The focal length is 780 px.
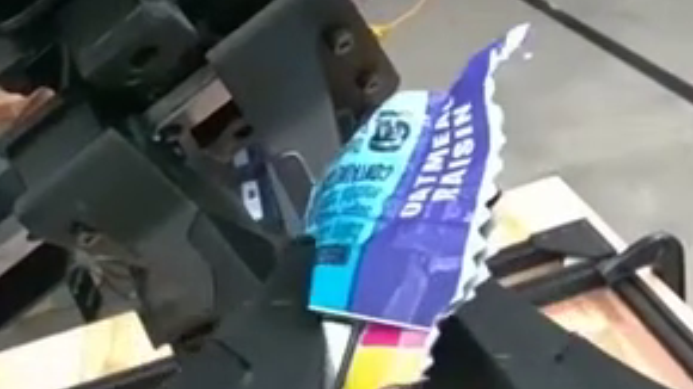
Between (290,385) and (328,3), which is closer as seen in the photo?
(290,385)

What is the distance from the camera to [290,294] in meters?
0.086

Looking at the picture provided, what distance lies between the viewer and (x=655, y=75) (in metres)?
2.822

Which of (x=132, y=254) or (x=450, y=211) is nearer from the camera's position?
(x=450, y=211)

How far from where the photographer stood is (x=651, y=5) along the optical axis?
10.944 ft

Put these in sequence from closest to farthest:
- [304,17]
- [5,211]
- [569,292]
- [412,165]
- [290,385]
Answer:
[290,385]
[412,165]
[304,17]
[5,211]
[569,292]

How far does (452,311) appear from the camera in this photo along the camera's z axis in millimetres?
83

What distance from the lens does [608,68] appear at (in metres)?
2.941

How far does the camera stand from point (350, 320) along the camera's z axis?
8.2cm

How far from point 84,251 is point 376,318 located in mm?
98

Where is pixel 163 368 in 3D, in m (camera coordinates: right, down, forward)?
(-0.170, 0.161, 0.727)

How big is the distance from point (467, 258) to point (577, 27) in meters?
3.475

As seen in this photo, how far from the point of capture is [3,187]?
175mm

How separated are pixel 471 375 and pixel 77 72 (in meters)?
0.115

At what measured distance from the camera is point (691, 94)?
265.4 centimetres

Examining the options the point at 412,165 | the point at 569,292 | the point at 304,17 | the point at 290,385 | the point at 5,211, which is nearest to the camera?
the point at 290,385

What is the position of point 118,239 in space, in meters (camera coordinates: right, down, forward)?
(-0.046, 0.009, 0.157)

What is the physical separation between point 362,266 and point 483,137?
20mm

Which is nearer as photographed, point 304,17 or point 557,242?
point 304,17

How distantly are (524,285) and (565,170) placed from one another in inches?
70.56

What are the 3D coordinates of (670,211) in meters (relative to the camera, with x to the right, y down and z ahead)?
(0.875, 0.043, 2.150)

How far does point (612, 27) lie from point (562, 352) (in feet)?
11.214

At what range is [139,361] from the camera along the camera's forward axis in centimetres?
76.1
